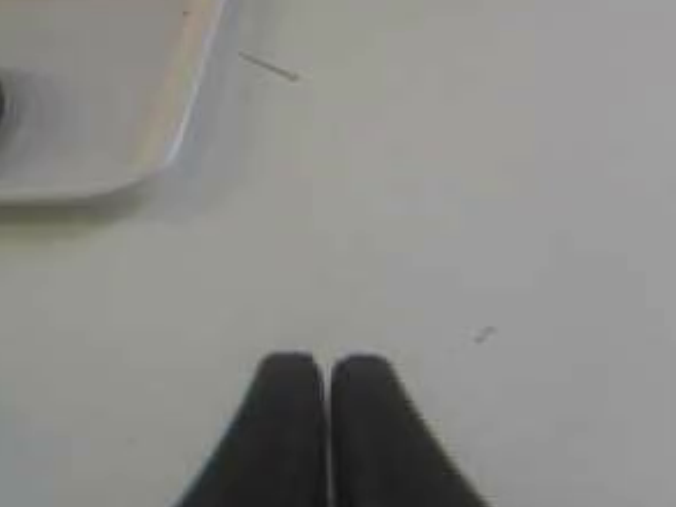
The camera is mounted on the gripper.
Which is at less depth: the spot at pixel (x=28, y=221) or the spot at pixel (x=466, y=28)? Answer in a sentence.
Between the spot at pixel (x=28, y=221) and the spot at pixel (x=466, y=28), the one that comes first in depth is the spot at pixel (x=28, y=221).
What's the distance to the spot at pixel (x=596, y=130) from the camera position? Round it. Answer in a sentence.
The spot at pixel (x=596, y=130) has a depth from the camera of 46 centimeters.
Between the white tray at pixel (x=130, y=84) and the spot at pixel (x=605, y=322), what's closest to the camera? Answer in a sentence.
Of the two, the white tray at pixel (x=130, y=84) and the spot at pixel (x=605, y=322), the one nearest the camera is the spot at pixel (x=605, y=322).
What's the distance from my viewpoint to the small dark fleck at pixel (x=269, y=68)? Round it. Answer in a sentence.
In this image, the depth of the small dark fleck at pixel (x=269, y=68) is roughly 51 centimeters.
